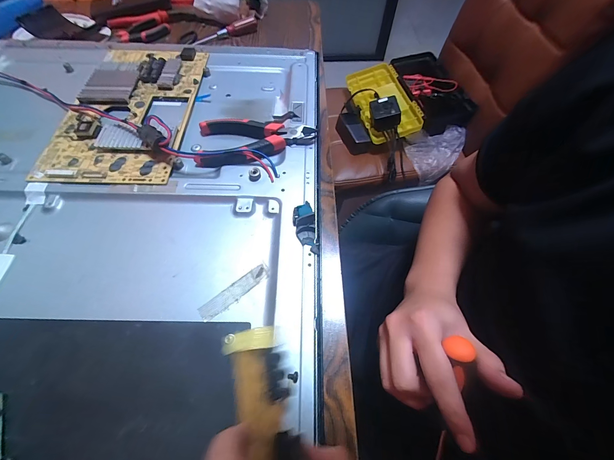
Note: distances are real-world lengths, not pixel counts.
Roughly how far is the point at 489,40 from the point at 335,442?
829 millimetres

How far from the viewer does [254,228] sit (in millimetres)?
306

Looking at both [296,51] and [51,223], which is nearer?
[51,223]

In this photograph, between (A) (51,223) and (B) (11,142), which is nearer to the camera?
(A) (51,223)

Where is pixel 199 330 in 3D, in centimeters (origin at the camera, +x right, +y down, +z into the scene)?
(-10.2, 9.5, 25.3)

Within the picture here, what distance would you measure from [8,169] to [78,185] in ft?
0.35

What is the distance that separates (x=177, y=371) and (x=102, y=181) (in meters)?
0.24

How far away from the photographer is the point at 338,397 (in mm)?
249

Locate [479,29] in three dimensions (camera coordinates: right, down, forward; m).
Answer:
(0.400, -0.464, 0.618)

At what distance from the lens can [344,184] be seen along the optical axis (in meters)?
0.74

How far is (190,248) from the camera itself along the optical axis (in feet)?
0.97

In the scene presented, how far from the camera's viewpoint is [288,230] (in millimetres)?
301

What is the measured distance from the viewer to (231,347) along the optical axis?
0.22 meters

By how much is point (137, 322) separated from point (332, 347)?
19.1 centimetres

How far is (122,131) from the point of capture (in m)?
0.34

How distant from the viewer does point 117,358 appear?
0.24 meters

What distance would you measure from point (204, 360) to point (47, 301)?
0.17m

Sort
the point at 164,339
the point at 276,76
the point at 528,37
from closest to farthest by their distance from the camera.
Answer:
1. the point at 164,339
2. the point at 276,76
3. the point at 528,37

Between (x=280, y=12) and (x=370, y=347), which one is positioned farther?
(x=280, y=12)

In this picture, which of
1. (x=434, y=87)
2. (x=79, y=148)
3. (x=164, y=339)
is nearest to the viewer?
(x=164, y=339)

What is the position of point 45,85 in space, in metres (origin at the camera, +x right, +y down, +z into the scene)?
(-0.410, -0.227, 0.419)

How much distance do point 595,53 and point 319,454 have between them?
34.2 centimetres

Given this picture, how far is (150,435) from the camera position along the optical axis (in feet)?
0.71
